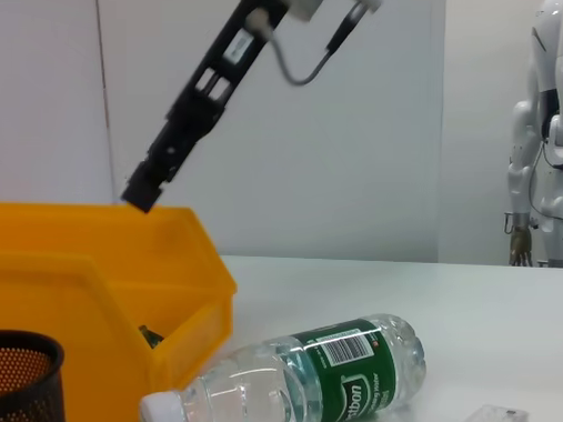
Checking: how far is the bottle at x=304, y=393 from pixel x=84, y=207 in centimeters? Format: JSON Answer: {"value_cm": 24.6}
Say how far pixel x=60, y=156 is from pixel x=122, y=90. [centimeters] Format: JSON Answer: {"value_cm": 13.0}
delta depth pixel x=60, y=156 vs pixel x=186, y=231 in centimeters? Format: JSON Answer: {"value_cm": 20.6}
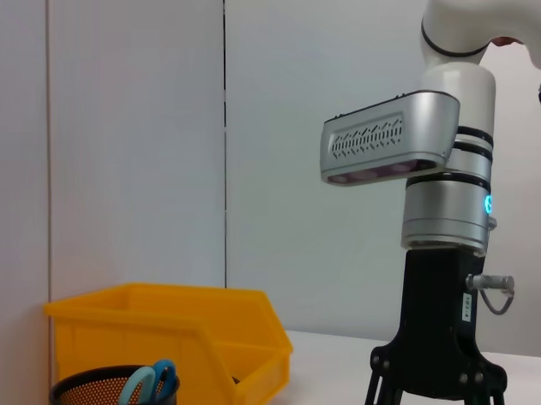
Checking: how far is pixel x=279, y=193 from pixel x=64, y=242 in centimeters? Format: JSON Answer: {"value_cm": 40.1}
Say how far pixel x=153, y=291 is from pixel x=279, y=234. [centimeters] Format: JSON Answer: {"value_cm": 30.6}
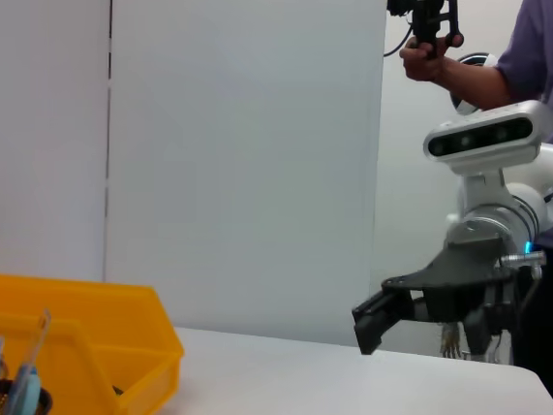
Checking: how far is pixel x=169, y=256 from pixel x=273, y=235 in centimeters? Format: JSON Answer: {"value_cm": 15.9}
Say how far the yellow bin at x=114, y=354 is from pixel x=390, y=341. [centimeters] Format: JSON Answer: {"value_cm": 212.6}
